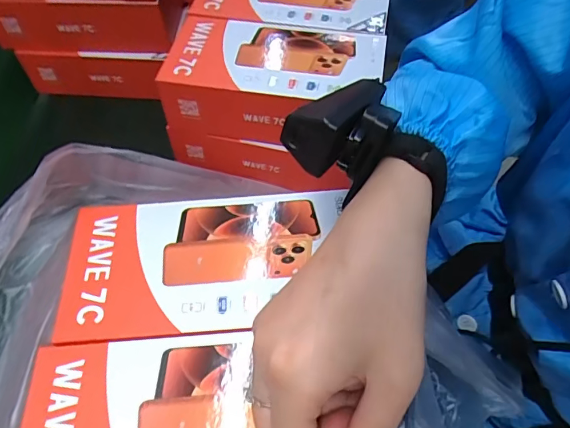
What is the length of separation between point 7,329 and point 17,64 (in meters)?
0.38

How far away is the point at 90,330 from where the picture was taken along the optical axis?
0.809 ft

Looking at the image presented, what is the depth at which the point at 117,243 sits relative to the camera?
27.8 cm

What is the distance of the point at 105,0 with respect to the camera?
431mm

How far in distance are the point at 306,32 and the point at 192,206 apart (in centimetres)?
20.3

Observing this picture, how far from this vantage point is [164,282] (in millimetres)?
263

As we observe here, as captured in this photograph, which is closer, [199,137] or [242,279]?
[242,279]

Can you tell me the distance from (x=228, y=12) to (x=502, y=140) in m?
0.28

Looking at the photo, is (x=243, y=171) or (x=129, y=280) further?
(x=243, y=171)

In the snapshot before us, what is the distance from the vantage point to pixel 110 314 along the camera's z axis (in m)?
0.25

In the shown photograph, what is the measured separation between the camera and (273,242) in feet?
0.91

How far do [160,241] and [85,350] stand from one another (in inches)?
2.93

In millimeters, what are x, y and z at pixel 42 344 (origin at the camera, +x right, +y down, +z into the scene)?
(-134, 72, 243)

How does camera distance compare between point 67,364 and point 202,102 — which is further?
point 202,102

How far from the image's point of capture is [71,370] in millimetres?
234

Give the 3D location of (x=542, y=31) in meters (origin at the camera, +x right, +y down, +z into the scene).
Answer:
(0.156, -0.111, 0.279)

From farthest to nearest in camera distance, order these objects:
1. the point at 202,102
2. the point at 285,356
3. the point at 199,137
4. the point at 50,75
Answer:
1. the point at 50,75
2. the point at 199,137
3. the point at 202,102
4. the point at 285,356

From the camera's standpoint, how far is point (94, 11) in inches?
17.28

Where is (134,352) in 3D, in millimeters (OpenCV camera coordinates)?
(-82, 75, 240)

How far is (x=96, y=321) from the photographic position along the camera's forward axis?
249 millimetres

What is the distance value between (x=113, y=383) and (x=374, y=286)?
147mm

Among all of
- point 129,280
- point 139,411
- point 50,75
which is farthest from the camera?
point 50,75

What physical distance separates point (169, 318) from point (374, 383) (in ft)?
0.40
